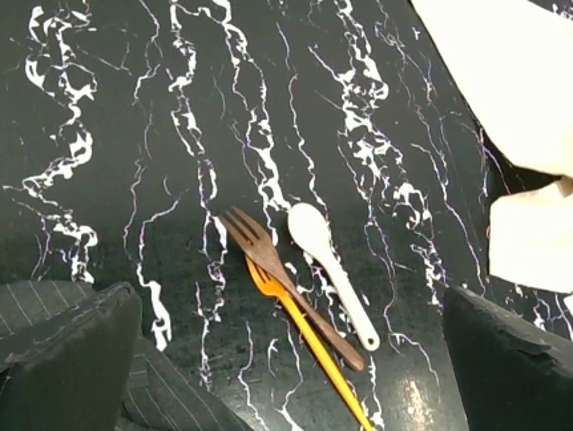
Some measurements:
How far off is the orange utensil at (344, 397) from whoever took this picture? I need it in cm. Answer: 39.4 centimetres.
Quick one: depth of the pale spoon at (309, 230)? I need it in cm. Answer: 43.0 centimetres.
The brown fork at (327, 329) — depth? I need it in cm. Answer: 40.6 centimetres.
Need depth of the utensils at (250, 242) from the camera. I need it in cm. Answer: 41.0 centimetres.
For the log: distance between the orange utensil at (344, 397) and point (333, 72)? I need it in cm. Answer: 30.4 centimetres.
